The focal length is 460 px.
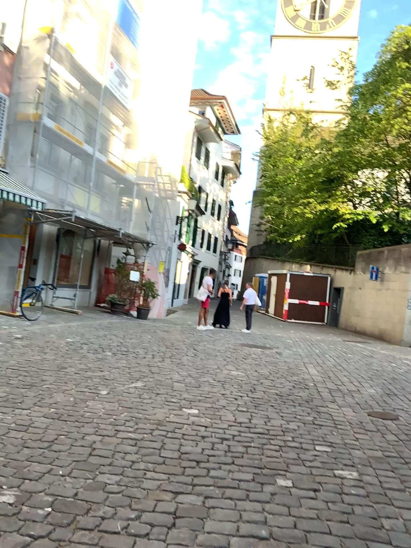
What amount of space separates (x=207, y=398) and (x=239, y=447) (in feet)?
4.55

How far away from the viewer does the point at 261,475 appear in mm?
2875

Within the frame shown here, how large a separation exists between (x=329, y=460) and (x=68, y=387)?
2524 mm

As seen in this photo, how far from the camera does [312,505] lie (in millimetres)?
2568

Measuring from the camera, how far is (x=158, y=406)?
13.8 feet

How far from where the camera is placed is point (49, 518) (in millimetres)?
2217

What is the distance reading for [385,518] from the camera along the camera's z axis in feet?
8.23

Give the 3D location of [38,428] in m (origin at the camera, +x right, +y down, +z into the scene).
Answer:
(-1.26, 1.21, 3.45)

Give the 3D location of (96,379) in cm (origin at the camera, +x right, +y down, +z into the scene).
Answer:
(-114, 117, 480)

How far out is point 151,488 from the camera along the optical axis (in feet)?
8.54

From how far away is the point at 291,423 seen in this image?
413 centimetres

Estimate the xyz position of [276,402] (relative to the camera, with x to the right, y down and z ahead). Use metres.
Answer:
(0.77, 1.46, 4.94)

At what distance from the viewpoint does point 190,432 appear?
3.62m

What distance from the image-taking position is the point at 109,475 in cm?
274
